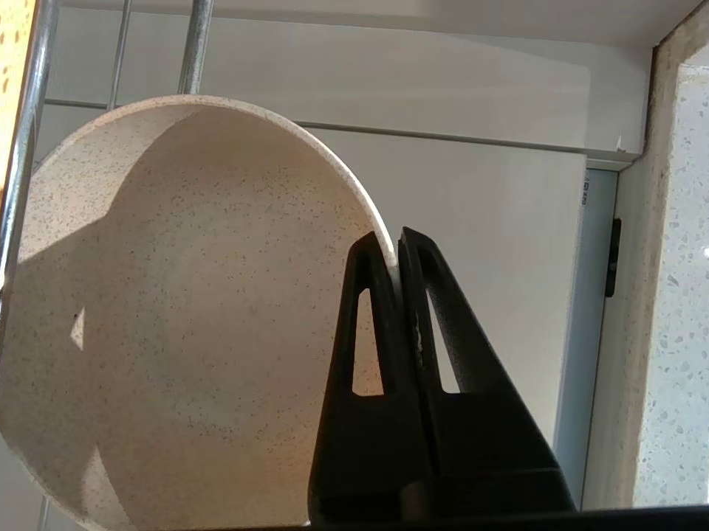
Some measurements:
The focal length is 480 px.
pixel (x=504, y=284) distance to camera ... 11.1 inches
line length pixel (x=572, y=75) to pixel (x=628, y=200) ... 3.2 inches
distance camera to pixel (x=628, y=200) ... 11.3 inches
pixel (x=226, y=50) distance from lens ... 11.8 inches
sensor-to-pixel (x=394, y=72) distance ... 11.4 inches
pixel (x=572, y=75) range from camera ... 11.0 inches
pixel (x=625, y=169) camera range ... 11.6 inches
